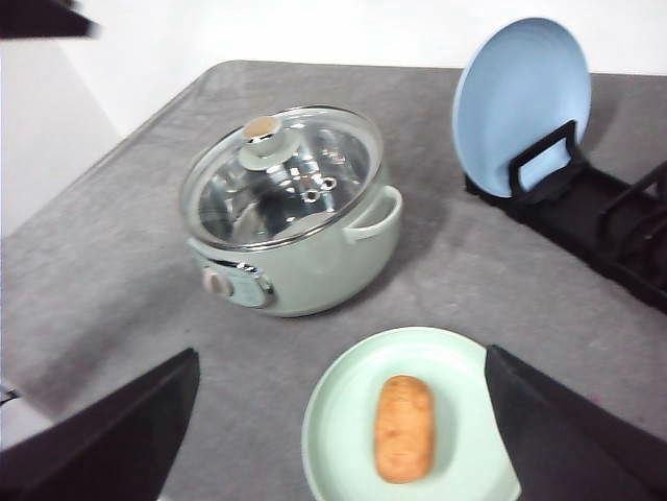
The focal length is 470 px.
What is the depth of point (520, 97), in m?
0.566
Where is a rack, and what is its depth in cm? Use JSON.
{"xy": [604, 231], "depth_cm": 48.4}
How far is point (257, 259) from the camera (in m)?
0.468
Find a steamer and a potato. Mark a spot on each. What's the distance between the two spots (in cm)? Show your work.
Steamer: at (334, 271), depth ≈ 49.0 cm
Potato: at (405, 428), depth ≈ 38.8 cm
Difference in the image plane ≈ 13.7 cm
Depth difference = 49.0 − 38.8 = 10.2 cm
Total distance = √(difference in the image plane² + depth difference²) = √(13.7² + 10.2²) = 17.1 cm
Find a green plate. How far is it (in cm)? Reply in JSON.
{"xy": [344, 408], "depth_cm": 46.1}
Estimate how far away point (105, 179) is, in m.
0.888
